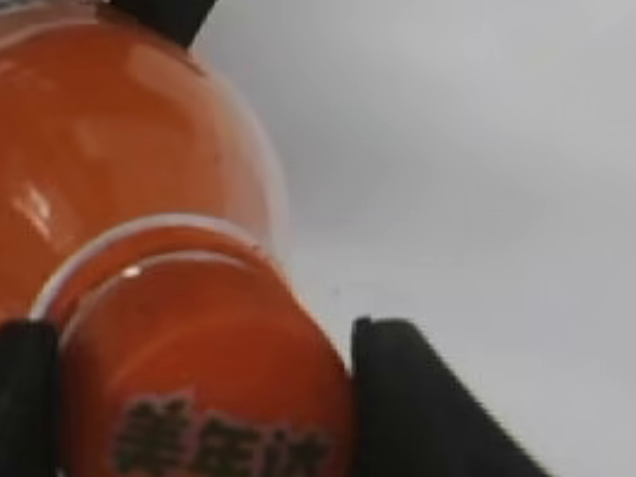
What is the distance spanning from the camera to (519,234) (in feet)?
1.343

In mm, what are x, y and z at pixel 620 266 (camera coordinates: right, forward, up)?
(106, 429, -9)

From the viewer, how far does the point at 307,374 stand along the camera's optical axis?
111 millimetres

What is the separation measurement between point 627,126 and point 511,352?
87 millimetres

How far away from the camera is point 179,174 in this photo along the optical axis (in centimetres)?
14.6

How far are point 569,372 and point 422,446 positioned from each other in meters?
0.350

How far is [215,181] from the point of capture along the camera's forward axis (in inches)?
5.91

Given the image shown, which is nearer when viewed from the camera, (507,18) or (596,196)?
(507,18)

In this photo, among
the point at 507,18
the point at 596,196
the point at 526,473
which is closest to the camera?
the point at 526,473

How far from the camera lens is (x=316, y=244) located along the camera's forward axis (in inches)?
15.00

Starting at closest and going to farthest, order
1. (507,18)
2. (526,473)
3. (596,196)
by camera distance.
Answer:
(526,473) < (507,18) < (596,196)

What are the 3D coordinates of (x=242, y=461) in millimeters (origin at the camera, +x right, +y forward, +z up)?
(-7, 110, -21)

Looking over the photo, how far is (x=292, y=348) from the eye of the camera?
11.1cm

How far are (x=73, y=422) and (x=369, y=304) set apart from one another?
0.287m

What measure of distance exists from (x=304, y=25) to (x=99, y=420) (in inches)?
10.43

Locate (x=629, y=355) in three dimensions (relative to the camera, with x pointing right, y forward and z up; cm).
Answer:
(11.2, 44.2, -4.2)

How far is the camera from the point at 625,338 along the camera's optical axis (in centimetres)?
43.9

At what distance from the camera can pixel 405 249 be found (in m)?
0.394

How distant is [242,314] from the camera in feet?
0.359

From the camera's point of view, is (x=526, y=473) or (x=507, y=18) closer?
(x=526, y=473)

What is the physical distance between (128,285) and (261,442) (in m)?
0.020
